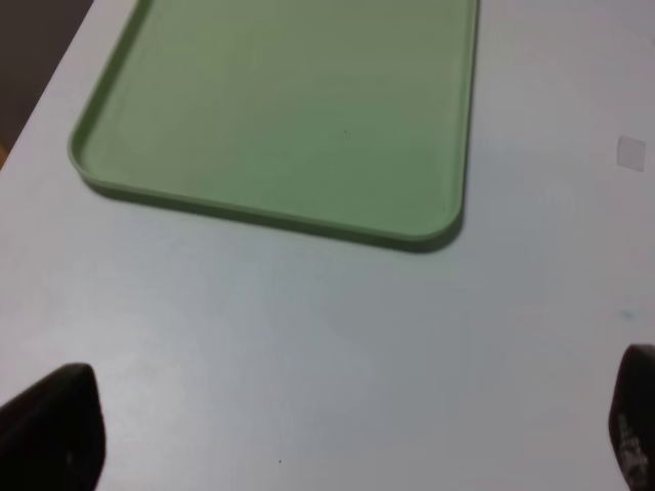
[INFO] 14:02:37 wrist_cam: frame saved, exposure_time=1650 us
Q: Estimate the real-world distance between point (563, 273) and the light-green tray at pixel (287, 114). Report lengths in centimeters.
A: about 20.2 centimeters
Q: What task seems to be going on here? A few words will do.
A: Unclear; nothing is being held
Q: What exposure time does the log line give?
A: 1650 us
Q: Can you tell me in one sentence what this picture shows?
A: A green tray with a raised rim sits on a pale, smooth surface, with dark gripper parts poking in at the lower corners.
Q: Checking: how far is point (563, 273) from my camera right now? Report lengths in centimeters.
A: about 37.2 centimeters
Q: Guess how far the light-green tray at pixel (287, 114) is from the lens. Report lengths in centimeters.
A: about 41.7 centimeters
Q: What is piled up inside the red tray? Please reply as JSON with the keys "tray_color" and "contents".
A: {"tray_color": "green, not red", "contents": "nothing piled up in the part that is visible"}
